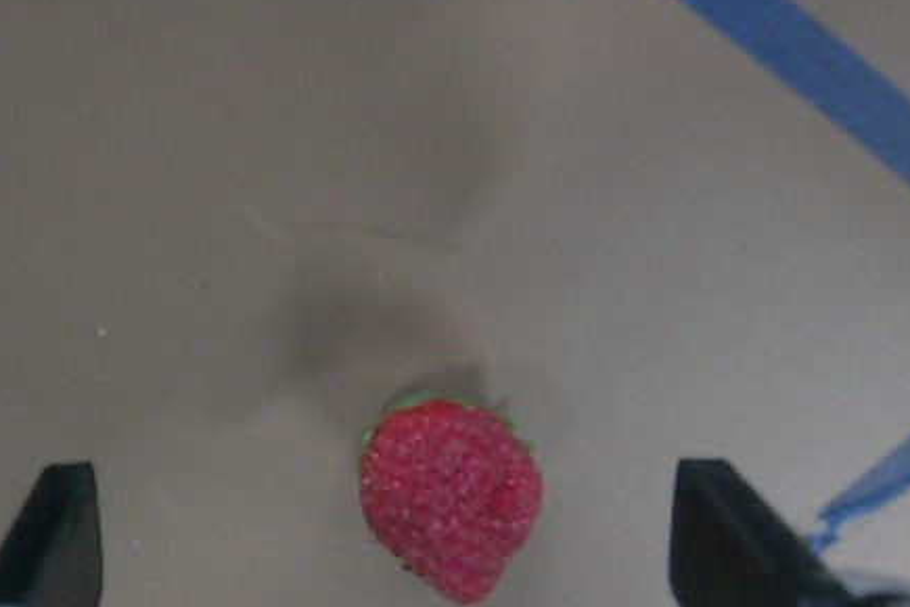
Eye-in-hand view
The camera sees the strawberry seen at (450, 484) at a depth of 160 millimetres.
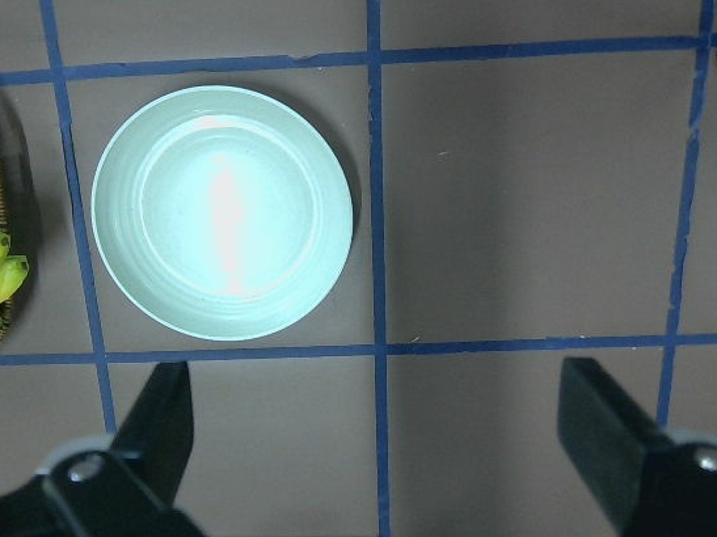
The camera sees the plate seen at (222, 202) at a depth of 476 millimetres.
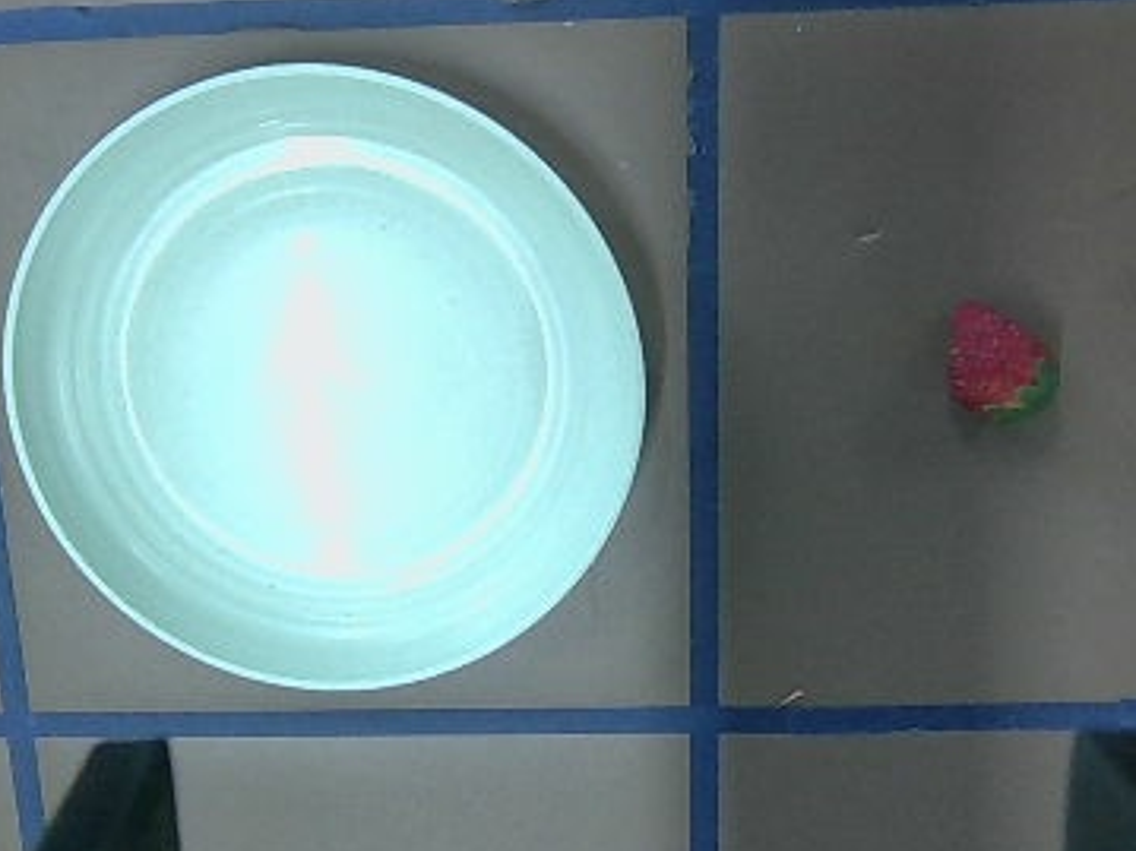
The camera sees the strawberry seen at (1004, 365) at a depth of 436 millimetres.
